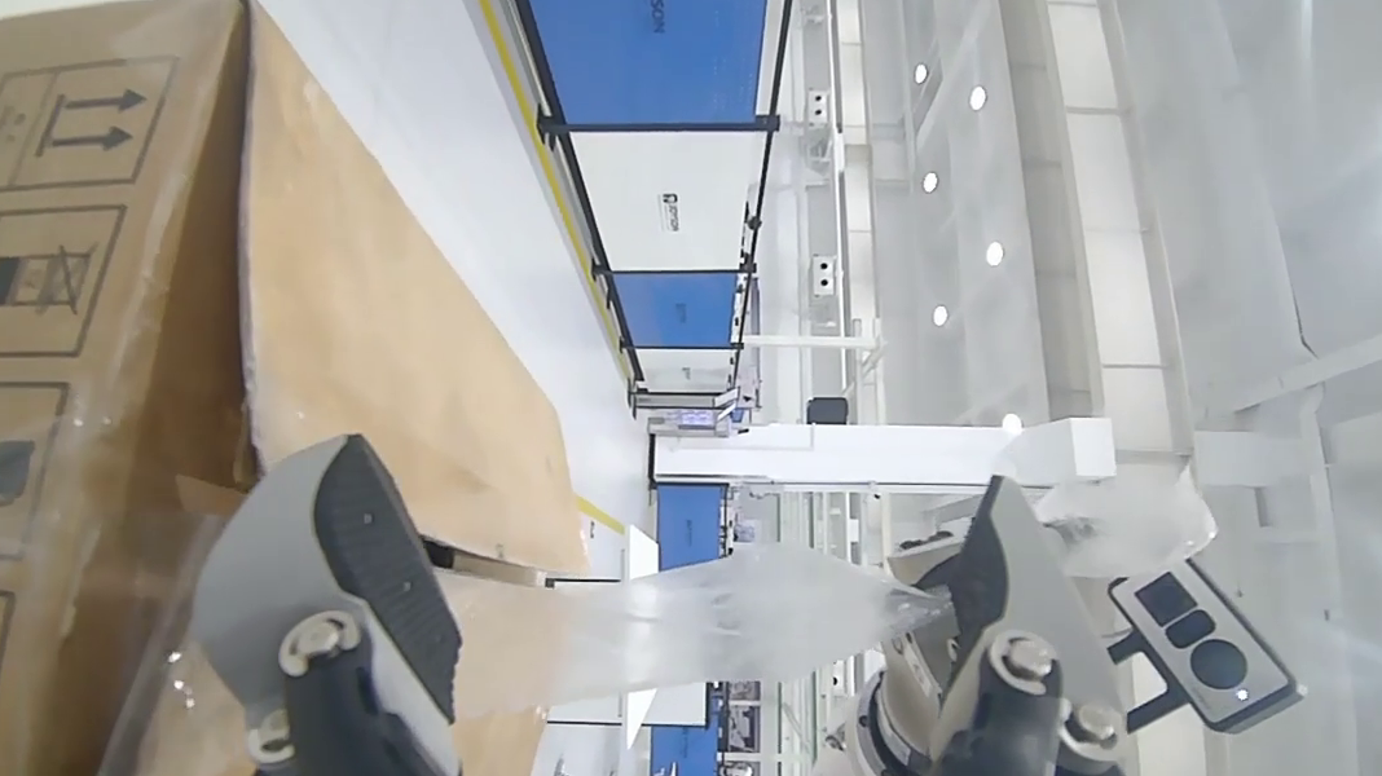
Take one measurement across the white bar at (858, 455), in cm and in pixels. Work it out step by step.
Actual size ~ 410.2 cm
Edge pixels: (655, 460), (1113, 450)
Size in pixels = sqrt((1113 - 655)**2 + (460 - 450)**2) = 458 px
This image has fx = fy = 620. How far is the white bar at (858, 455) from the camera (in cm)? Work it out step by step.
Depth = focal length * actual size / size in pixels = 620 * 410.2 / 458 = 555.3 cm
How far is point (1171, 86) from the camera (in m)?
4.740
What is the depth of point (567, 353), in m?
3.615
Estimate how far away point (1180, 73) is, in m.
4.631
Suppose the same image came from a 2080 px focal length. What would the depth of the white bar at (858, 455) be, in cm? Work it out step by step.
Depth = focal length * actual size / size in pixels = 2080 * 410.2 / 458 = 1862.9 cm
